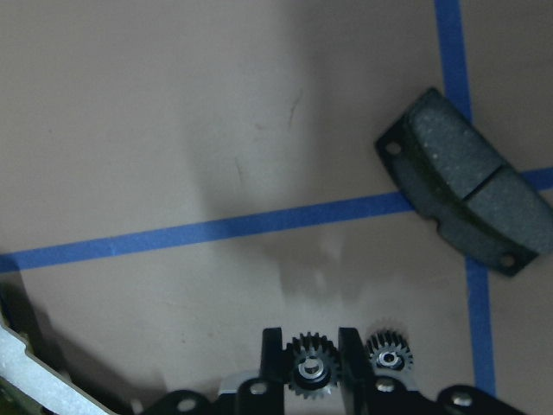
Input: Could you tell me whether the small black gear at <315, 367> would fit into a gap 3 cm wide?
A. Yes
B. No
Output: A. Yes
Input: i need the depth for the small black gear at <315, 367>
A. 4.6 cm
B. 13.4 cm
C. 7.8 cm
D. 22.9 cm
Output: B. 13.4 cm
